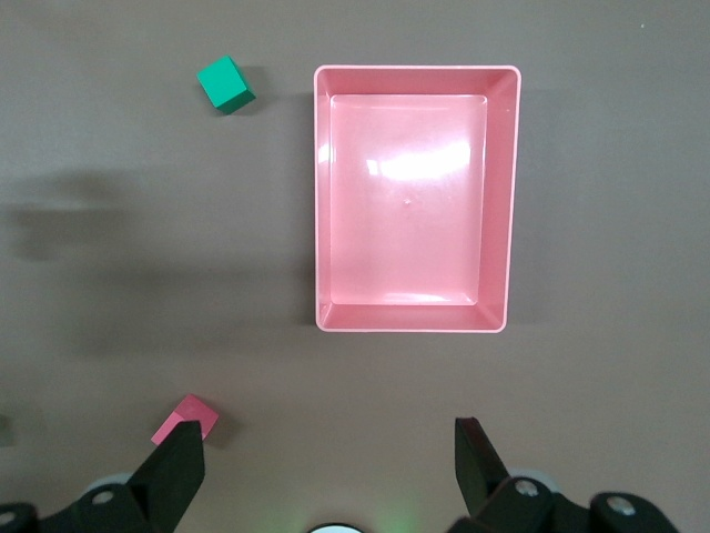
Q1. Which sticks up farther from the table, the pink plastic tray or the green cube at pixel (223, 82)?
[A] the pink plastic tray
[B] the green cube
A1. [A]

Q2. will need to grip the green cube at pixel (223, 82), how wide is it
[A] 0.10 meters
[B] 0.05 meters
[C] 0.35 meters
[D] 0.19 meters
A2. [B]

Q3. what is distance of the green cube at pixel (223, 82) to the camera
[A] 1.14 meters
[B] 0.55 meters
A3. [B]

